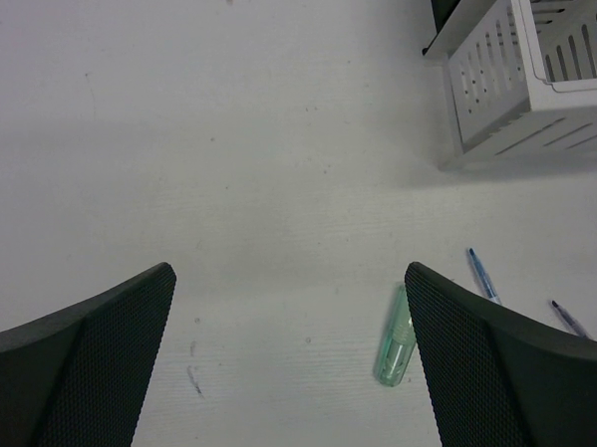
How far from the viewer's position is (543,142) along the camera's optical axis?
288 millimetres

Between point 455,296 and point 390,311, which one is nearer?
point 455,296

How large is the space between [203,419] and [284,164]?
220 millimetres

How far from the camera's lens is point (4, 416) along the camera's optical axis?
0.068 meters

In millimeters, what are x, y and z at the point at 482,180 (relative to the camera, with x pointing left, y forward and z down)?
(-167, 346, -39)

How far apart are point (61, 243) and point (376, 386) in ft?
0.941

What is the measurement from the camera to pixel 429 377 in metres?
0.123

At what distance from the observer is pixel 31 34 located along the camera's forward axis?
0.343 m

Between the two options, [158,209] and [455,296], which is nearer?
[455,296]

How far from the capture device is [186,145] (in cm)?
33.8

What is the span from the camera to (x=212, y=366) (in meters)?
0.316

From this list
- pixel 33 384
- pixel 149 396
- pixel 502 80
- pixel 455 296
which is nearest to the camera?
pixel 33 384

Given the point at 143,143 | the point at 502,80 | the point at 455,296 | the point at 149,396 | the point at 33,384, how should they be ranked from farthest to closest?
the point at 143,143 → the point at 149,396 → the point at 502,80 → the point at 455,296 → the point at 33,384

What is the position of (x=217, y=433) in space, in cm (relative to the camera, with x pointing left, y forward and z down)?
(6.5, 31.0, 16.9)

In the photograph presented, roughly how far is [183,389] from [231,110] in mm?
239

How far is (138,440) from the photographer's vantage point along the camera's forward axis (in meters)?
0.306

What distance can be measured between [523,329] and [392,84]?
12.27 inches

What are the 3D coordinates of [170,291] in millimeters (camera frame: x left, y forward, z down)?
(49, 151, 26)

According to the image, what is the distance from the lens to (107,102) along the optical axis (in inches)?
13.35

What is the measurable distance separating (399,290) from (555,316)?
0.143 m

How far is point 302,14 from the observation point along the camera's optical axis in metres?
0.357

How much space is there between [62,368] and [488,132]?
0.273 meters

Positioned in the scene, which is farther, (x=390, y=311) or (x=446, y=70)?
(x=446, y=70)
